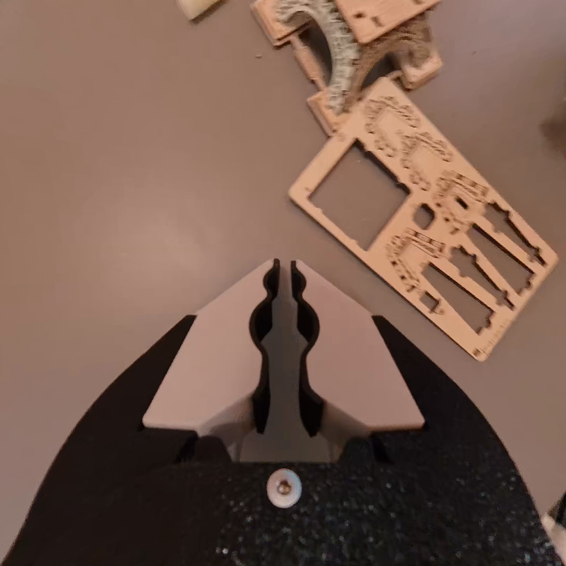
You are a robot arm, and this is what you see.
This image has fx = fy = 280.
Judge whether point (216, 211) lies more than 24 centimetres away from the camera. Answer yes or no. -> No.
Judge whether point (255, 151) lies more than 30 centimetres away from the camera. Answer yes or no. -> No.
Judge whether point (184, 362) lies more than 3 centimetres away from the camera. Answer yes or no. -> Yes.
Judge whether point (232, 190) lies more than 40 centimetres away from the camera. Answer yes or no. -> No.
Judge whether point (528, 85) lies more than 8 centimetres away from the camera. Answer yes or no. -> Yes.
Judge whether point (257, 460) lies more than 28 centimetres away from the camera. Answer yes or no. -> No.
